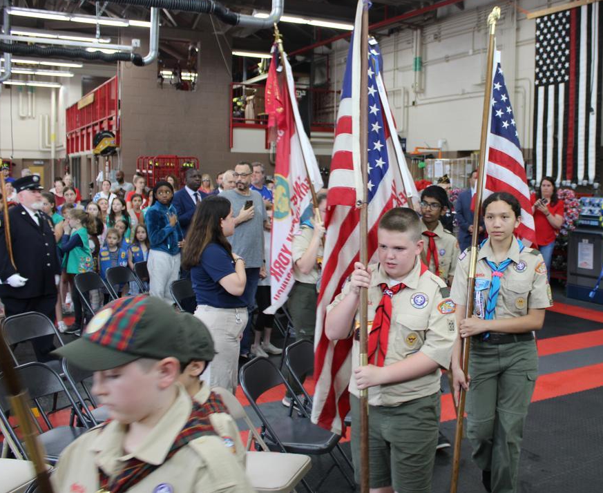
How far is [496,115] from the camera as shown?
367 centimetres

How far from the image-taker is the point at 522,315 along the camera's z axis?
9.94 feet

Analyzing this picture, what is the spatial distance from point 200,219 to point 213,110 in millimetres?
13153

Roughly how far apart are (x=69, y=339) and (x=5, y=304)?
1512mm

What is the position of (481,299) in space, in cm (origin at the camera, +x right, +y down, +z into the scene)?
(95, 28, 311)

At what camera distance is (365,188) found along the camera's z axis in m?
2.58

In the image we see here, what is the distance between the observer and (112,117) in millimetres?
16034

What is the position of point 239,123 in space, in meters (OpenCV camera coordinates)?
(-1.73, -3.42, 16.51)

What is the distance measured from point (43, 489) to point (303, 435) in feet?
8.04

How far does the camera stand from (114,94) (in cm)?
1591

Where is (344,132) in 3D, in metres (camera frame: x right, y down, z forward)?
(0.22, -0.58, 3.02)

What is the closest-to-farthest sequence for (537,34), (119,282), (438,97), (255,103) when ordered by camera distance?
1. (119,282)
2. (537,34)
3. (438,97)
4. (255,103)

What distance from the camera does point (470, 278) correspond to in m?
3.12

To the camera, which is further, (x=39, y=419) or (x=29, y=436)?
(x=39, y=419)

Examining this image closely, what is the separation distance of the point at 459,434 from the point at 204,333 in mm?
2050

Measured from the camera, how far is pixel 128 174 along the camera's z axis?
1542 centimetres

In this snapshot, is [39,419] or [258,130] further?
[258,130]

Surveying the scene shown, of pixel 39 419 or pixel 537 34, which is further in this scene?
pixel 537 34

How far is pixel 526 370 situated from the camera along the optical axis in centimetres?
302

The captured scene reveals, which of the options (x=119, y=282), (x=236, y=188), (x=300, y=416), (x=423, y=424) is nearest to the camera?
(x=423, y=424)

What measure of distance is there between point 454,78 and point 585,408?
1044 centimetres

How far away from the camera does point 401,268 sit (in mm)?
2451

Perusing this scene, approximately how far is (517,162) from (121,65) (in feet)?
44.5
